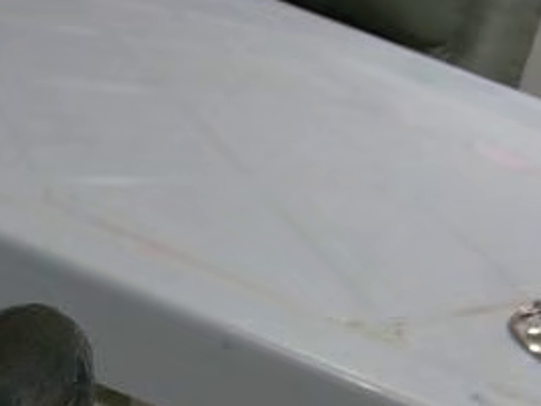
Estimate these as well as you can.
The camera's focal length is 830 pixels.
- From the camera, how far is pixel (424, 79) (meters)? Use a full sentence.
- From where the picture was taken, pixel (424, 79) is about 0.81 m away.
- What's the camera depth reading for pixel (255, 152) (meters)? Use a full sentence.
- Pixel (255, 152) lies at roughly 0.45 m from the camera.
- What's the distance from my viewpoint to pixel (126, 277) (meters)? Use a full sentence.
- Measured from the camera, pixel (126, 277) is 0.28 m away.
